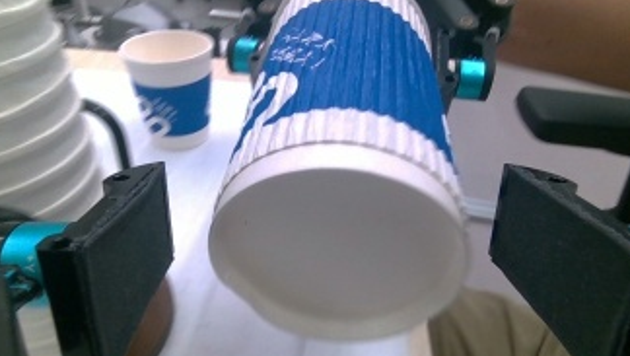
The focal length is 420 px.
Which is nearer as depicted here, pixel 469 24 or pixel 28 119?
pixel 28 119

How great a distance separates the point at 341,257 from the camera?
0.099 meters

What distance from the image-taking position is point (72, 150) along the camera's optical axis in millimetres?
165

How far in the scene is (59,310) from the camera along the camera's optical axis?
0.067 m

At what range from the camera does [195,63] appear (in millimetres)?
348

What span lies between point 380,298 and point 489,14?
13.6 cm

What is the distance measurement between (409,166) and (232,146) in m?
0.333

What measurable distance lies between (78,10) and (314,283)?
118.08 inches

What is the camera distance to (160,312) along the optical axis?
0.800ft

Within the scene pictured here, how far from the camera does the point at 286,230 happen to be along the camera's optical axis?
0.096 metres

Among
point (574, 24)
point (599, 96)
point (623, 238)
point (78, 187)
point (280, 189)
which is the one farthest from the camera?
point (599, 96)

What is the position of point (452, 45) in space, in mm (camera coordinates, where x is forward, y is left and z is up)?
(183, -58, 56)

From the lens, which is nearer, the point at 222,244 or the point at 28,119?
the point at 222,244

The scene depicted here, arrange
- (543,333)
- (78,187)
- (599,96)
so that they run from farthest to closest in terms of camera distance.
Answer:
1. (599,96)
2. (543,333)
3. (78,187)

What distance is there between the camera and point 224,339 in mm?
245

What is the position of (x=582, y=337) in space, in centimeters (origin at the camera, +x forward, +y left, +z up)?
(7.6, -4.7, -2.8)

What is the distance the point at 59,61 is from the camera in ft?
0.501

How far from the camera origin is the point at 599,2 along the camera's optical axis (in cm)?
29.7

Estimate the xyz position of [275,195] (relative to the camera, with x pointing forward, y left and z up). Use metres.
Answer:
(0.089, 0.009, -0.004)

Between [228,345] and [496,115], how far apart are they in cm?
168.4

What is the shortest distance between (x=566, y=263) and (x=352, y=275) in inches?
1.74

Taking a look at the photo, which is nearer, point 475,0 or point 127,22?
point 475,0
